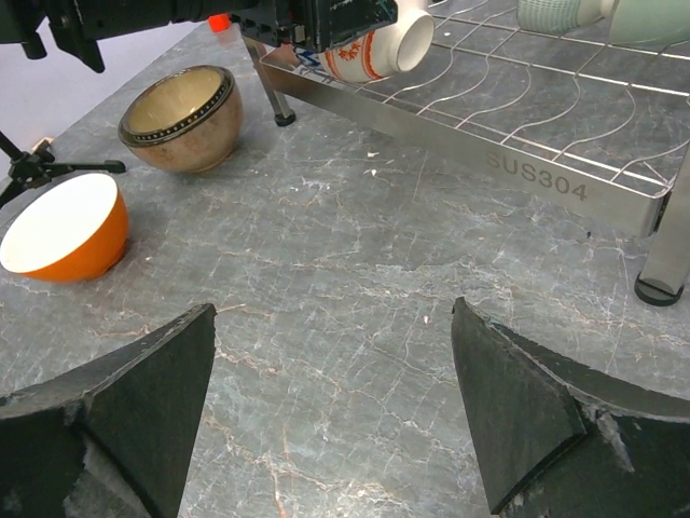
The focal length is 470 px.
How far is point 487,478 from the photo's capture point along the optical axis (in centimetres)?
11.5

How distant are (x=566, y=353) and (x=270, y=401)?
0.596 feet

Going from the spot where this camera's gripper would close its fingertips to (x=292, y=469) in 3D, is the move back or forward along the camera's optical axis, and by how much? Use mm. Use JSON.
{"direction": "forward", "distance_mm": 119}

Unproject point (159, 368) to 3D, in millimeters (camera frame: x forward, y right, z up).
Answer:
(100, -40, -24)

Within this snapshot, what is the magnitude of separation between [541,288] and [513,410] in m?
0.216

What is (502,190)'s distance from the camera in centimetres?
35.4

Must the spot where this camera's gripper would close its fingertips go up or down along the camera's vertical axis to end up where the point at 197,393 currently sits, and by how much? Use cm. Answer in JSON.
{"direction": "down", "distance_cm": 2.0}

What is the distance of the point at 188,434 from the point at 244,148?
16.41 inches

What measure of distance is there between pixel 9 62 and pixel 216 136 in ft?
1.475

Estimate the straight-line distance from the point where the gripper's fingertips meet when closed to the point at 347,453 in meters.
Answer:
0.149

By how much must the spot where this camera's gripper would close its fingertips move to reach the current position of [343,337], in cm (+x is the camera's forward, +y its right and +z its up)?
(16.5, 0.3, -3.5)

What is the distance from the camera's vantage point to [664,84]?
373mm

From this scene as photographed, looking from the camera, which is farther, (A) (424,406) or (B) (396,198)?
(B) (396,198)

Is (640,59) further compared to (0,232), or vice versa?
(0,232)

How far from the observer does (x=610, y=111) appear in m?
0.371

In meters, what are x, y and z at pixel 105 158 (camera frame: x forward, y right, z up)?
(0.579, -0.302, 0.127)

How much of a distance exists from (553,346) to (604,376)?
0.640 feet

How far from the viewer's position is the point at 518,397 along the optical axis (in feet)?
0.313

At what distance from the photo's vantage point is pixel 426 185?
38.1 centimetres

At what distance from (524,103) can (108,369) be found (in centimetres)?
41.0

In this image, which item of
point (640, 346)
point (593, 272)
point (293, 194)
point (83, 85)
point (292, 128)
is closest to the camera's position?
point (640, 346)

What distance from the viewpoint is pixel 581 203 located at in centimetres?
25.7

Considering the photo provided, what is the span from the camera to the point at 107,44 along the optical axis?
29.29 inches

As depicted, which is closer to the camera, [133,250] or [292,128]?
[133,250]

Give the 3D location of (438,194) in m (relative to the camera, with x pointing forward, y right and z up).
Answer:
(0.370, 0.074, 0.051)

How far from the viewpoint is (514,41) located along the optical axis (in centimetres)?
47.2

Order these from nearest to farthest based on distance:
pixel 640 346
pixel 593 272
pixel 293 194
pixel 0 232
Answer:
1. pixel 640 346
2. pixel 593 272
3. pixel 293 194
4. pixel 0 232
